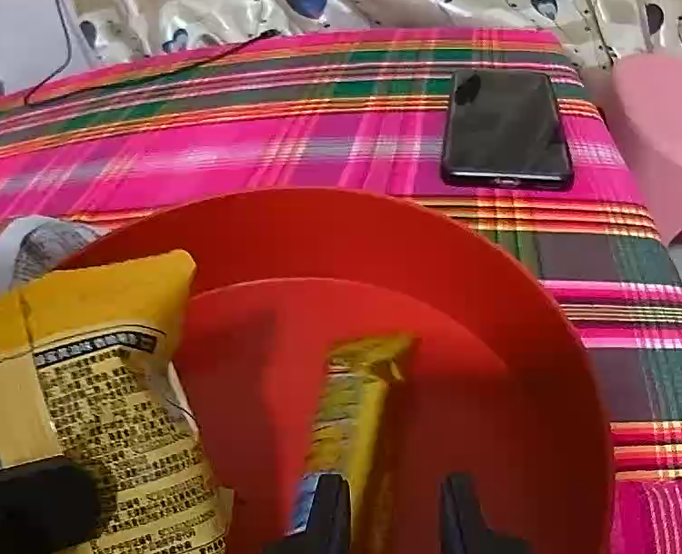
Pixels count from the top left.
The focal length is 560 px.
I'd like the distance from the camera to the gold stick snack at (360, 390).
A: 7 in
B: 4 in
A

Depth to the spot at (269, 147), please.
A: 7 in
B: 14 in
B

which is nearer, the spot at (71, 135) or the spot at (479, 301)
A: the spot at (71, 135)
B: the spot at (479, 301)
B

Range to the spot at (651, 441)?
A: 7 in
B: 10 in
A

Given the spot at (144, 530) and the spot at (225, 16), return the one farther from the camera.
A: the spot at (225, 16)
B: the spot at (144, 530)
A

